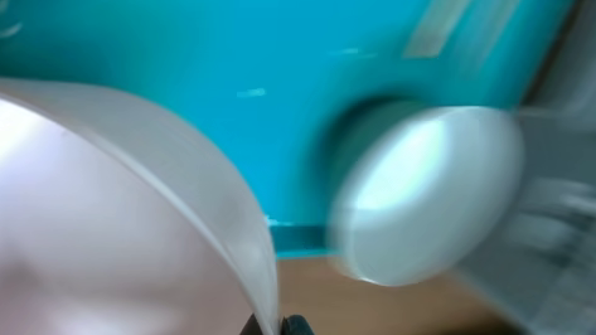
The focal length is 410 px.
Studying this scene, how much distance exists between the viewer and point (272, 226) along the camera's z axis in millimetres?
263

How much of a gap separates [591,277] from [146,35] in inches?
12.38

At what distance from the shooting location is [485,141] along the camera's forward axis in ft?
0.85

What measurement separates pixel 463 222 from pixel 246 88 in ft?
0.58

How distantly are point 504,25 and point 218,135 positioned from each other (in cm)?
20.0

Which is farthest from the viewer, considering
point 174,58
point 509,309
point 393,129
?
point 509,309

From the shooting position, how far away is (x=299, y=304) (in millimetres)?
317

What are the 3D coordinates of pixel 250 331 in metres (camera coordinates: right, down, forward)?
(-0.010, 0.033, 0.079)

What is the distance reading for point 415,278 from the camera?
0.930ft

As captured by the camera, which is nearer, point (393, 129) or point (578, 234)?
point (393, 129)

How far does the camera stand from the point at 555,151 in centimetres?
29.3

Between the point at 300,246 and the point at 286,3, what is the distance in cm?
15.1

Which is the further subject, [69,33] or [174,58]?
[174,58]

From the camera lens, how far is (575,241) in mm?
287

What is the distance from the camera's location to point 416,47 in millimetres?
254

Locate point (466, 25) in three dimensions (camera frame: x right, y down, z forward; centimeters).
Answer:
(10.6, -8.9, 26.6)

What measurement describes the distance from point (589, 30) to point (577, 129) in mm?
62

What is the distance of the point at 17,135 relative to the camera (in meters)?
0.11

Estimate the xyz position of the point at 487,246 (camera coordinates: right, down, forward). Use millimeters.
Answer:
(156, 65, 342)

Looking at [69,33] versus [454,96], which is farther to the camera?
[454,96]

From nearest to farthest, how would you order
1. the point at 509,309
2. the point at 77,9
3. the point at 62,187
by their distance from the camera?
the point at 62,187 → the point at 77,9 → the point at 509,309

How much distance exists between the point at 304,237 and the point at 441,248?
3.82 inches

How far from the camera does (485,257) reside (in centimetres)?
34.4
